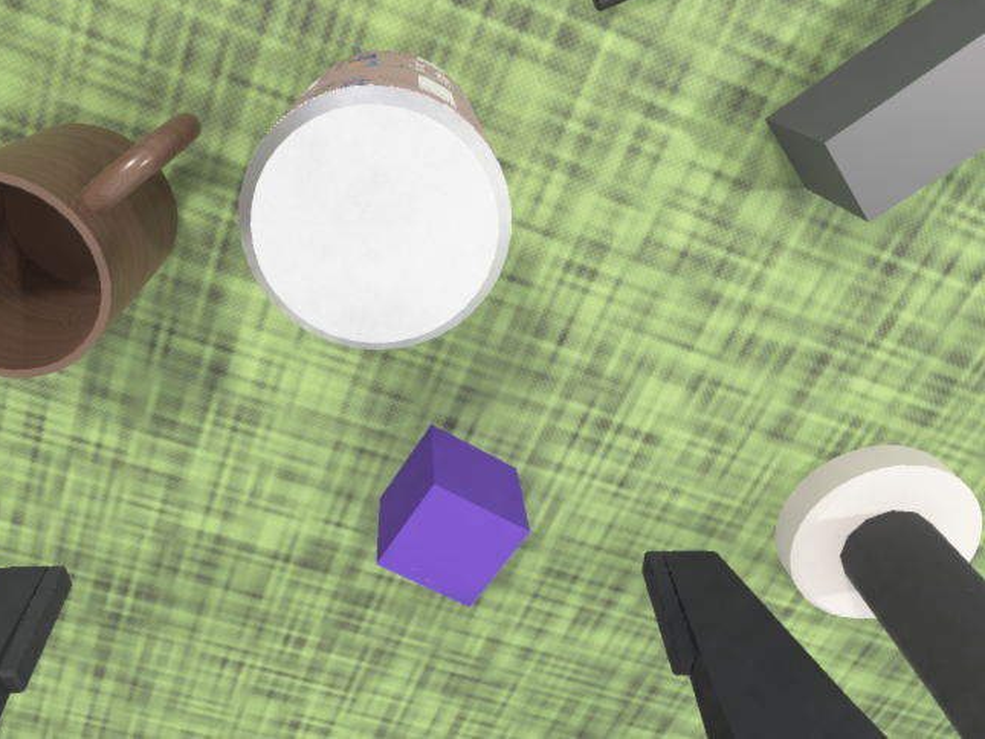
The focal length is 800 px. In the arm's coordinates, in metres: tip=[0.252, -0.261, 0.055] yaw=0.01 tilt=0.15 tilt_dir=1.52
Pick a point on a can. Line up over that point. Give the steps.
Can: at (376, 205)
Where the gripper would land: (383, 274)
Gap right in the picture ≈ -0.001 m
Gap up in the picture ≈ 0.019 m
Picture right, in the arm's axes = (cos(yaw), sin(yaw)) = (cos(0.01), sin(0.01)) = (1.000, 0.010)
Picture up, in the arm's axes = (-sin(yaw), cos(yaw)) = (-0.010, 1.000)
Move = gap right × picture right + gap up × picture up = -0.001 × (1.000, 0.010) + 0.019 × (-0.010, 1.000) = (-0.001, 0.019) m
Goal = tip + move = (0.252, -0.261) + (-0.001, 0.019) = (0.251, -0.242) m
Length of the move = √((-0.001)² + 0.019²) = 0.019 m
Already lined up (within 0.02 m)? 0.019 < 0.02, so yes
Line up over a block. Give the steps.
Block: at (894, 109)
Where the gripper would land: (383, 274)
Gap right in the picture ≈ 0.168 m
Gap up in the picture ≈ 0.032 m
Picture right, in the arm's axes = (cos(yaw), sin(yaw)) = (cos(0.01), sin(0.01)) = (1.000, 0.010)
Picture up, in the arm's axes = (-sin(yaw), cos(yaw)) = (-0.010, 1.000)
Move = gap right × picture right + gap up × picture up = 0.168 × (1.000, 0.010) + 0.032 × (-0.010, 1.000) = (0.168, 0.034) m
Goal = tip + move = (0.252, -0.261) + (0.168, 0.034) = (0.420, -0.227) m
Length of the move = √(0.168² + 0.034²) = 0.171 m
Already lined up (within 0.02 m)? 0.171 ≥ 0.02, so no
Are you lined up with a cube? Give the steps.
Cube: at (451, 516)
Where the gripper would land: (383, 274)
Gap right in the picture ≈ 0.022 m
Gap up in the picture ≈ -0.129 m
Picture right, in the arm's axes = (cos(yaw), sin(yaw)) = (cos(0.01), sin(0.01)) = (1.000, 0.010)
Picture up, in the arm's axes = (-sin(yaw), cos(yaw)) = (-0.010, 1.000)
Move = gap right × picture right + gap up × picture up = 0.022 × (1.000, 0.010) + (-0.129) × (-0.010, 1.000) = (0.023, -0.129) m
Goal = tip + move = (0.252, -0.261) + (0.023, -0.129) = (0.275, -0.390) m
Length of the move = √(0.023² + (-0.129)²) = 0.131 m
Lined up (within 0.02 m)? 0.131 ≥ 0.02, so no
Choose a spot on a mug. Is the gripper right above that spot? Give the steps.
Mug: at (23, 255)
Where the gripper would land: (383, 274)
Gap right in the picture ≈ -0.147 m
Gap up in the picture ≈ -0.027 m (as if seen from straight overhead; perspective puts the point's pixel above the landing spot)
Picture right, in the arm's axes = (cos(yaw), sin(yaw)) = (cos(0.01), sin(0.01)) = (1.000, 0.010)
Picture up, in the arm's axes = (-sin(yaw), cos(yaw)) = (-0.010, 1.000)
Move = gap right × picture right + gap up × picture up = -0.147 × (1.000, 0.010) + (-0.027) × (-0.010, 1.000) = (-0.147, -0.028) m
Goal = tip + move = (0.252, -0.261) + (-0.147, -0.028) = (0.105, -0.289) m
Length of the move = √((-0.147)² + (-0.028)²) = 0.150 m
Lined up (within 0.02 m)? 0.150 ≥ 0.02, so no
